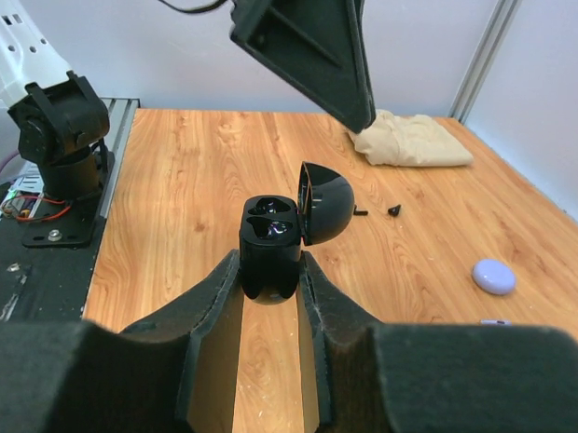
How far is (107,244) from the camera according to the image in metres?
0.425

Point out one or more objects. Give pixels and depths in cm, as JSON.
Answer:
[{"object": "black charging case", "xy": [269, 235], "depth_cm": 12.3}]

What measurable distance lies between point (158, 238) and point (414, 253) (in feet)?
1.080

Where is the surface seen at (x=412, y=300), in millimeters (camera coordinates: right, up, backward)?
(143, -97, -422)

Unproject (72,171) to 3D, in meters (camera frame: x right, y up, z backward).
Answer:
(-0.258, 0.053, -0.427)

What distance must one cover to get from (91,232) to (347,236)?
0.319m

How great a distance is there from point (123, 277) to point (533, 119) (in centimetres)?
75.3

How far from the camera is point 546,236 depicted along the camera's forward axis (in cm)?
54.9

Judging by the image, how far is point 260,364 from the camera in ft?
1.114

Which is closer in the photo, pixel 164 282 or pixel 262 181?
pixel 164 282

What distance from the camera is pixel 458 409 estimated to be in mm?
30

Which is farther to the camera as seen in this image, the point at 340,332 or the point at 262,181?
the point at 262,181

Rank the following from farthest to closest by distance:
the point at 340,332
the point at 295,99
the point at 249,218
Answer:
1. the point at 295,99
2. the point at 249,218
3. the point at 340,332

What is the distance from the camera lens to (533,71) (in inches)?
26.70

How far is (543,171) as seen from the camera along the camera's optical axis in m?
0.668

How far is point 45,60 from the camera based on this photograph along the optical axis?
368mm

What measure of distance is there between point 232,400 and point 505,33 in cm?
88.9

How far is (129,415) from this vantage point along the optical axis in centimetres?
4.5
